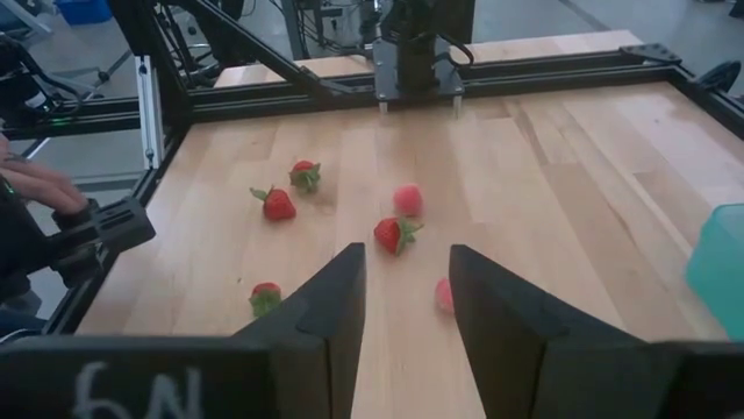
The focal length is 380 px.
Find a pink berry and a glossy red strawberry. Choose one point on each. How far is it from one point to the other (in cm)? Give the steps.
Pink berry: at (407, 198), depth ≈ 39.2 cm
Glossy red strawberry: at (306, 170), depth ≈ 42.8 cm
Offset in the image plane ≈ 11.6 cm
Depth offset = 42.8 - 39.2 = 3.6 cm
Distance = √(offset in the image plane² + depth offset²) = √(11.6² + 3.6²) = 12.1 cm
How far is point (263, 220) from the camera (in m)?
0.416
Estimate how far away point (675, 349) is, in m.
0.037
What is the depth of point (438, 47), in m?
0.537
